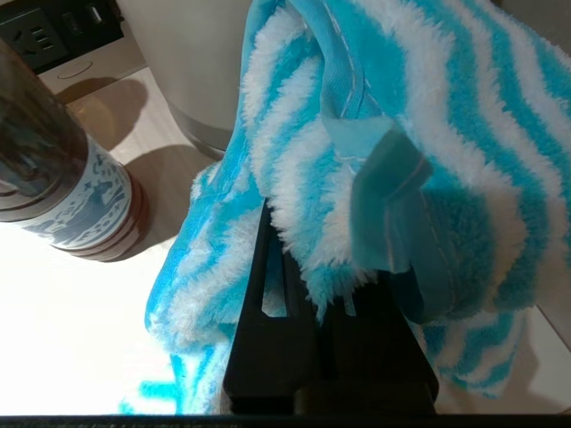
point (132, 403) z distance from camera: 24 cm.
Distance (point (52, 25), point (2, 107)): 21 cm.
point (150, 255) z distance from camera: 27 cm.
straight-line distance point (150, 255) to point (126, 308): 4 cm.
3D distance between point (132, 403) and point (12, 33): 29 cm.
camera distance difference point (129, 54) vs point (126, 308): 7 cm.
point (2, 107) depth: 15 cm.
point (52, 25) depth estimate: 30 cm.
